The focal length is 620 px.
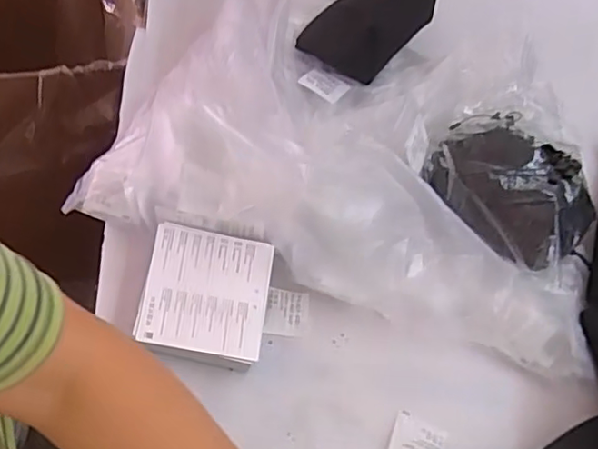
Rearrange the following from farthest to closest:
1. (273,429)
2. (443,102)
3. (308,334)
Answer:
(443,102)
(308,334)
(273,429)

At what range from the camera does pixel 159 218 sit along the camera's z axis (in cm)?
48.5

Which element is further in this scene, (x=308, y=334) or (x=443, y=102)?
(x=443, y=102)

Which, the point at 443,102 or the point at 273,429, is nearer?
the point at 273,429

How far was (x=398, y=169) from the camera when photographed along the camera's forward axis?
1.552ft

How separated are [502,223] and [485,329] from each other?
91 millimetres

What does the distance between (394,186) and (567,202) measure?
0.160 m

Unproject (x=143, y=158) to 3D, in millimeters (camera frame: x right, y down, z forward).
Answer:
(-128, -53, 493)

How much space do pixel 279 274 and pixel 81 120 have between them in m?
0.466

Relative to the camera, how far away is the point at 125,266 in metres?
0.494

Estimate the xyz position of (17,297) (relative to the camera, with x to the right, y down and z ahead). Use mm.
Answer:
(-124, 32, 257)

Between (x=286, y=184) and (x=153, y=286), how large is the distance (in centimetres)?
12.5

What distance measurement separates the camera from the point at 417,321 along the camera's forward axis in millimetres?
510

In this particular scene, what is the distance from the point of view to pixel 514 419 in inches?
19.52

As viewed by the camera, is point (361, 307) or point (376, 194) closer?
point (376, 194)

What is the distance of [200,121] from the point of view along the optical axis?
504 millimetres

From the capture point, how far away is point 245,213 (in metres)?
0.469

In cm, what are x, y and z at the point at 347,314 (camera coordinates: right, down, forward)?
(3.7, 7.4, 51.0)

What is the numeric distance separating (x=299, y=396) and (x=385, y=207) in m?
0.156

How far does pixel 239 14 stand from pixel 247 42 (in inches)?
1.17

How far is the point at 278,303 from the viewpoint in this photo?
50.2cm

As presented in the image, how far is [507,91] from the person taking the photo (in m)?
0.594

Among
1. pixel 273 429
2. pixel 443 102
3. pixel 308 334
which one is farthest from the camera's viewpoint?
pixel 443 102
